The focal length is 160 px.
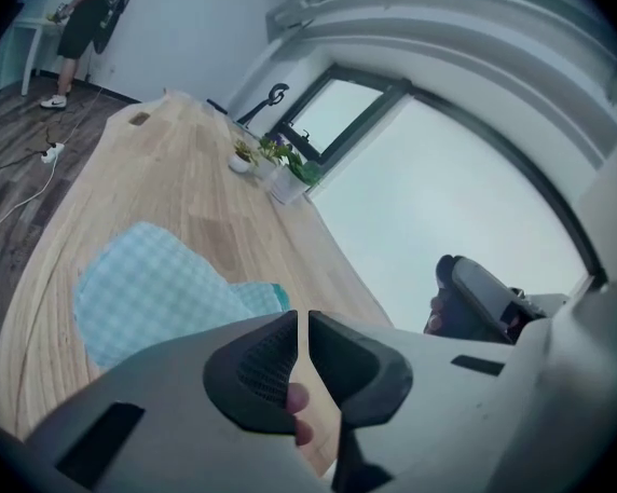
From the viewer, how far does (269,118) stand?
54.29 inches

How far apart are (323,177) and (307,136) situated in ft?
1.785

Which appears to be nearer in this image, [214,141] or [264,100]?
[214,141]

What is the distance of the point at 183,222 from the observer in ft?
0.649

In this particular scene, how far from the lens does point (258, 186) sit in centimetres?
45.6

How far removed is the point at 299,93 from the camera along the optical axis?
1280 mm

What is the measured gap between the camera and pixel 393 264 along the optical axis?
867mm

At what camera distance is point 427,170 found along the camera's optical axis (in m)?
0.769

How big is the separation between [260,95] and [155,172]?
188.6 centimetres

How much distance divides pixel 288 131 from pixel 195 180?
157.2cm

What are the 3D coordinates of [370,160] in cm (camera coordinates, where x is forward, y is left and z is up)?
(97.9, -42.4, 57.8)

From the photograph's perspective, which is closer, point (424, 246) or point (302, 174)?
point (302, 174)

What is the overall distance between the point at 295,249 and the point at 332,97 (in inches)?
65.11

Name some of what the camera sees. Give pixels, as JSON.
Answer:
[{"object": "pouch", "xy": [153, 289]}]

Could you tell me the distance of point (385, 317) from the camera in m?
0.504

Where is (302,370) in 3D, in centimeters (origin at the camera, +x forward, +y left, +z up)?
(19.0, 0.7, -16.5)

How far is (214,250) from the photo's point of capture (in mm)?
213

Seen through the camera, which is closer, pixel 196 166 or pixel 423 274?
pixel 196 166
